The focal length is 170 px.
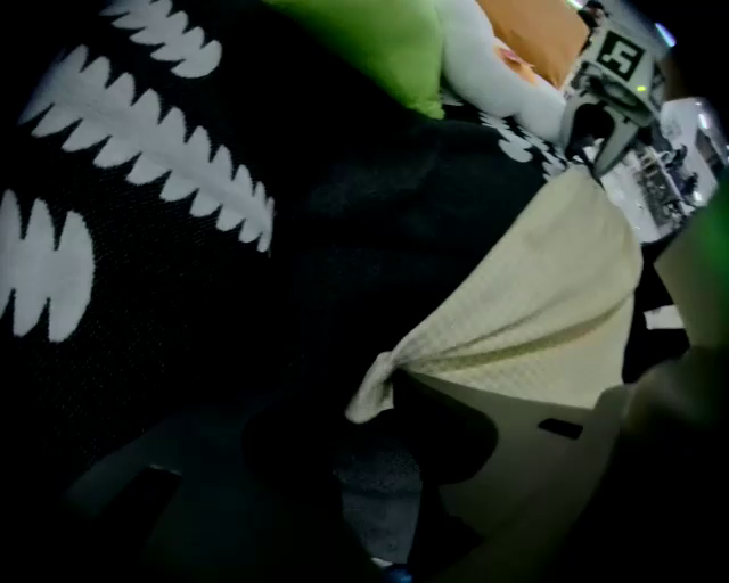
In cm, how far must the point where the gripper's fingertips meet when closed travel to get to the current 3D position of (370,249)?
8.6

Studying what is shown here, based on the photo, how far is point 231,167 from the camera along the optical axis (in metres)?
0.076

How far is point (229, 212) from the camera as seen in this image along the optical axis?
8.4 centimetres

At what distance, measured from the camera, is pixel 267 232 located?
12.0 cm

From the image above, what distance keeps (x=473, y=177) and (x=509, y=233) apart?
6.3 cm

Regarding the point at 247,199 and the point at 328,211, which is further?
the point at 328,211

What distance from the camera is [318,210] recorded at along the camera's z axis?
0.127 metres

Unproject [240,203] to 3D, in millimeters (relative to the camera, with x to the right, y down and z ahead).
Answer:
(-82, -58, 91)

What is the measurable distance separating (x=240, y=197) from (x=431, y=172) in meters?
0.151

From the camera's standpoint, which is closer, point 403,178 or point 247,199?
point 247,199

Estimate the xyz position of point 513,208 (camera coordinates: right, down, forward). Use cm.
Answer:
(13.5, -7.6, 12.2)

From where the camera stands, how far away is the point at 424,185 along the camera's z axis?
128 mm

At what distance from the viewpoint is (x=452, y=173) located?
0.128m

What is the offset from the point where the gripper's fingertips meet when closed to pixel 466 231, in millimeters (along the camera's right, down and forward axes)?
(72, -101, 12)

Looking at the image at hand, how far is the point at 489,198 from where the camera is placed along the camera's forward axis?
0.123m

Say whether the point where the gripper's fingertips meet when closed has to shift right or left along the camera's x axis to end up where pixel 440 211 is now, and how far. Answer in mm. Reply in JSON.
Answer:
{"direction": "right", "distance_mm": 51}

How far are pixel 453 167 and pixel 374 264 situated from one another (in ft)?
0.394

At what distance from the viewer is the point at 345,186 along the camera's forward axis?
0.423 ft

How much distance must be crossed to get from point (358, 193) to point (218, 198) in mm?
99

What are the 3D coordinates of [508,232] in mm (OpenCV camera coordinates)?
(133, -55, 130)

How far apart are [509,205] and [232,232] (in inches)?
8.70

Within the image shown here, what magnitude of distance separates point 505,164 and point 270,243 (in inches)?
9.32

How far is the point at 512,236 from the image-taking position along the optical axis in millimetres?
130
